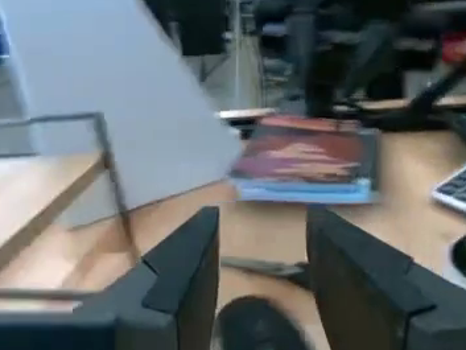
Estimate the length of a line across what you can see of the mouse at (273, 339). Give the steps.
True span ≈ 5.7 cm
Opposite edges: (221, 339), (304, 339)
Apparent span = 304 - 221 = 83 px
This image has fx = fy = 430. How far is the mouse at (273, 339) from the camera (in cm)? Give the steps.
Distance = focal length · true span / apparent span = 430 · 5.7 / 83 = 29.5 cm
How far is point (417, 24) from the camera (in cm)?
39.8
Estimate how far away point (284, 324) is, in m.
0.299
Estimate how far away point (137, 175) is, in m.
0.550
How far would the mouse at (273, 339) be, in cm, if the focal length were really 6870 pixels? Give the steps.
Distance = focal length · true span / apparent span = 6870 · 5.7 / 83 = 471.8 cm
